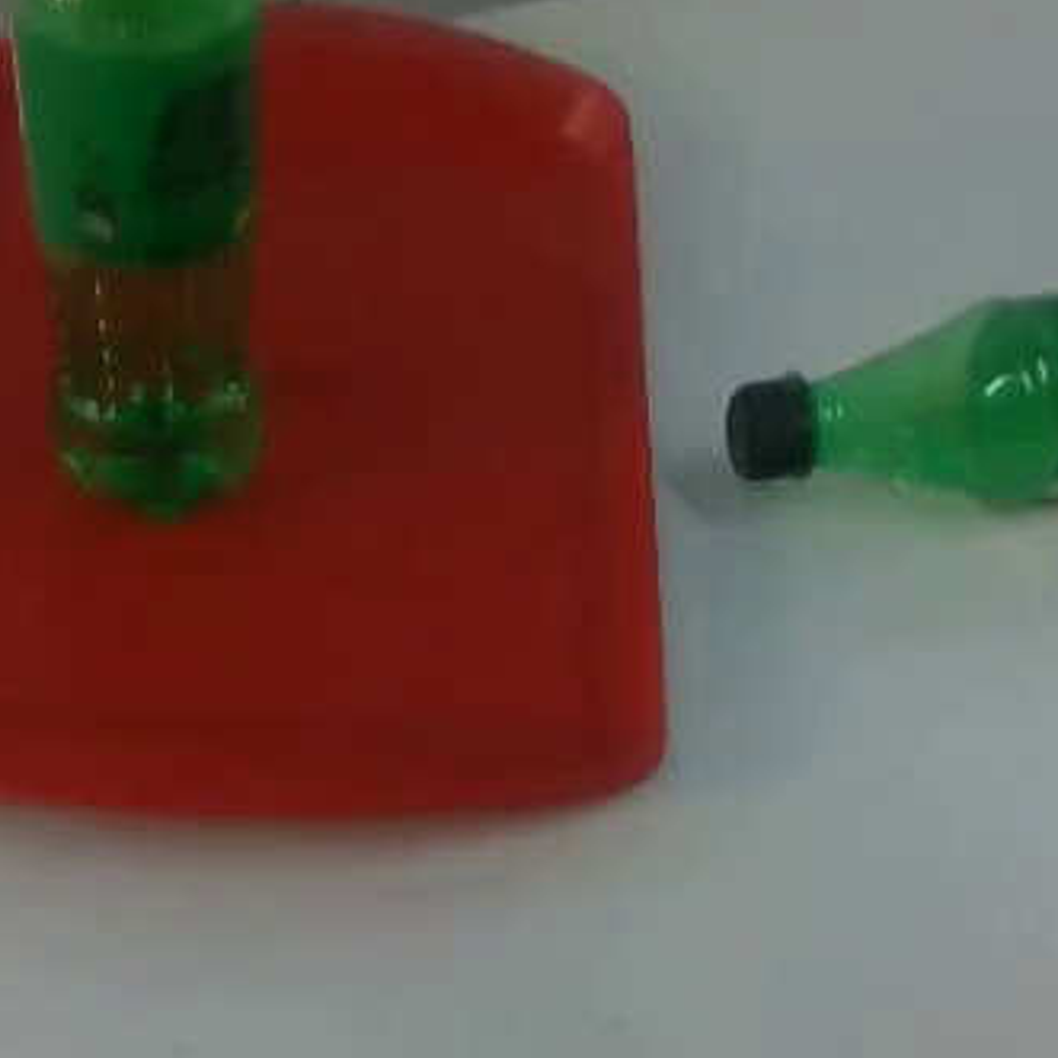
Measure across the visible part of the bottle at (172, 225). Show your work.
True size ≈ 5.5 cm
Edges: (36, 225), (250, 225)
Size in pixels = 250 − 36 = 214 px
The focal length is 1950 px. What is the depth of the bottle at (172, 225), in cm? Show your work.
Distance from the camera = focal length × true size ÷ size in pixels = 1950 × 5.5 ÷ 214 = 50.1 cm
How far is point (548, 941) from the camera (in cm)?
47.9
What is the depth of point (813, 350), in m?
0.641
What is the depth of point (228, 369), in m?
0.553
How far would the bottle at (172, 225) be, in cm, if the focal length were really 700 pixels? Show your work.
Distance from the camera = focal length × true size ÷ size in pixels = 700 × 5.5 ÷ 214 = 18.0 cm
